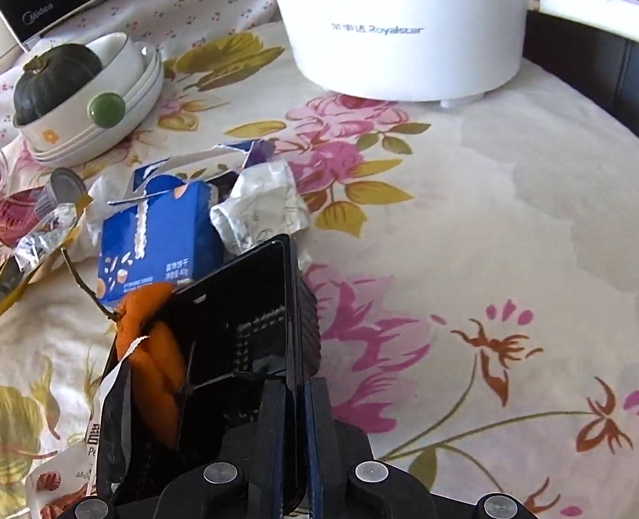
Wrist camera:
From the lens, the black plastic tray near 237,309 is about 16 cm away.
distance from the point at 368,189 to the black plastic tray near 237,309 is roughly 13 cm
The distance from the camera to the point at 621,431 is 14 cm.
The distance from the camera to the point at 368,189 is 26 cm.
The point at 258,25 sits 47 cm from the camera.
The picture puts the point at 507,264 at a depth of 21 cm.
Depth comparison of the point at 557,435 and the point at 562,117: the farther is the point at 562,117.
